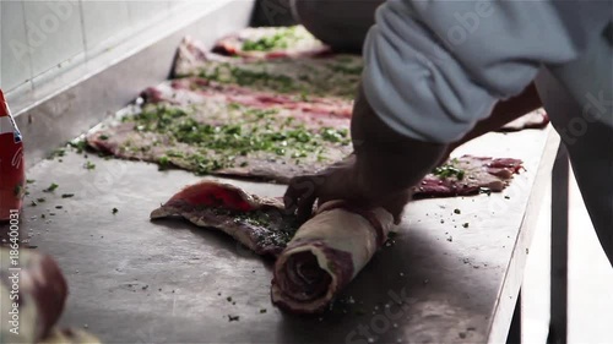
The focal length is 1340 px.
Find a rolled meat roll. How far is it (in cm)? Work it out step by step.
Location: (326, 255)
Opposite edges: (275, 304), (381, 208)
Size in the image = sqrt((381 - 275)^2 + (304 - 208)^2) = 143 px
Physical size ≈ 20.0 cm
Depth = focal length * physical size / size in the image = 1340 * 20.0 / 143 = 187.4 cm
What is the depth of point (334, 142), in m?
2.52
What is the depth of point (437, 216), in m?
2.14
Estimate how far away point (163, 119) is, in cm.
263.4
